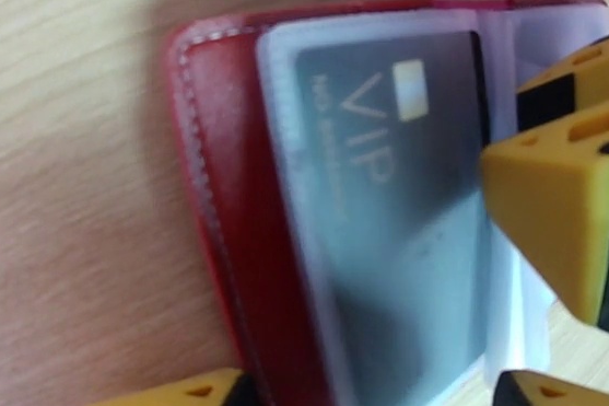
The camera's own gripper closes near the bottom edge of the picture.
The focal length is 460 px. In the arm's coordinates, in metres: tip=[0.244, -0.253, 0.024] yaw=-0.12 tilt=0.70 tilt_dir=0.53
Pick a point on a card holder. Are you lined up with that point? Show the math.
Card holder: pixel (210, 58)
Going straight down, the gripper lands at: (364, 380)
Gap right in the picture ≈ -0.029 m
Gap up in the picture ≈ 0.068 m
Picture right, in the arm's axes = (cos(yaw), sin(yaw)) = (cos(-0.12), sin(-0.12)) = (0.993, -0.120)
Picture up, in the arm's axes = (-sin(yaw), cos(yaw)) = (0.120, 0.993)
Move = gap right × picture right + gap up × picture up = -0.029 × (0.993, -0.120) + 0.068 × (0.120, 0.993) = (-0.021, 0.071) m
Target = tip + move = (0.244, -0.253) + (-0.021, 0.071) = (0.223, -0.182) m
Distance to move = √((-0.021)² + 0.071²) = 0.074 m
Lined up (within 0.02 m)? 0.074 ≥ 0.02, so no
